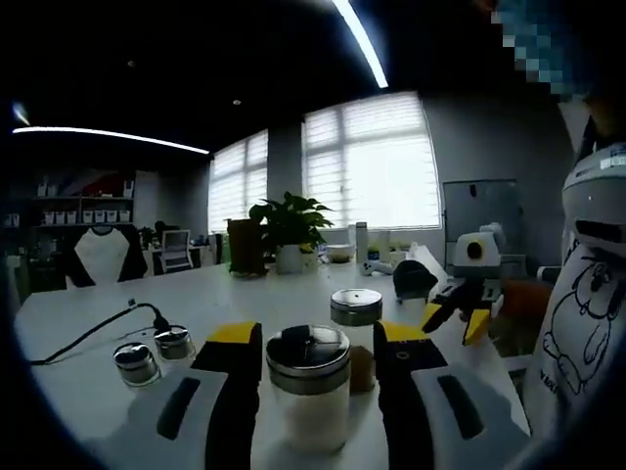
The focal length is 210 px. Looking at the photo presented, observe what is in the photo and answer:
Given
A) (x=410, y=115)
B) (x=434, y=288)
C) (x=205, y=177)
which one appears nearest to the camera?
(x=434, y=288)

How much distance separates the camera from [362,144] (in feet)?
7.93

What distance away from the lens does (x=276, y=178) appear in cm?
297.0

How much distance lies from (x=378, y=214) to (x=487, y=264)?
2.22 meters

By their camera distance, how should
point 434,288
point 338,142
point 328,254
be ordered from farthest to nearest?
point 338,142
point 328,254
point 434,288

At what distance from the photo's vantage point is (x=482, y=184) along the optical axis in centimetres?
156.4

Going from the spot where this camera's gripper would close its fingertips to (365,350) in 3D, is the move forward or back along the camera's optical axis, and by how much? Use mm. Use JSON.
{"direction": "forward", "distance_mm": 63}

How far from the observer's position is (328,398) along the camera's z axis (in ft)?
0.30

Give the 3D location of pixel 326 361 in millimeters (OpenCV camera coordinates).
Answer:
(3, 70, 96)

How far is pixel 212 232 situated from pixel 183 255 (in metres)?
1.43

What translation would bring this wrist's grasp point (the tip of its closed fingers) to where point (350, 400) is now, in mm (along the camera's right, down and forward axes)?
(37, 140, 49)

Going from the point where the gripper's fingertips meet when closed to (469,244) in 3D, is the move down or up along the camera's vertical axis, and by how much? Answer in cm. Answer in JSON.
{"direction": "up", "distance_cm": 3.4}

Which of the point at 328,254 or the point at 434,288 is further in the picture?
the point at 328,254

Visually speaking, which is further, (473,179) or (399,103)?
(399,103)

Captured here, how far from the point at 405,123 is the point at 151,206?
17.288 ft

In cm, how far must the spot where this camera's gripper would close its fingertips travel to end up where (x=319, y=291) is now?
52.4

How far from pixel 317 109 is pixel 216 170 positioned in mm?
2445

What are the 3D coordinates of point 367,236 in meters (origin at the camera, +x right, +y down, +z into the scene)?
(0.264, 0.021, 1.130)

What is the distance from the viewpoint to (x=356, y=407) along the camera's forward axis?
16.1 centimetres

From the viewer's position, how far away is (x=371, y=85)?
225.2cm

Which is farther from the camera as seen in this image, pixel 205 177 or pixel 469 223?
pixel 205 177

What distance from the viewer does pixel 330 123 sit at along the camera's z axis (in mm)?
2605

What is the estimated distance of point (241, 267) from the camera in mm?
942

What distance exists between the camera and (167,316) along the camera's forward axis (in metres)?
0.36

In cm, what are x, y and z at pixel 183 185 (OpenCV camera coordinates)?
(-348.0, -120.1, 431.5)

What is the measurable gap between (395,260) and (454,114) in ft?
7.29

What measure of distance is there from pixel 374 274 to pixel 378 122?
7.302 ft
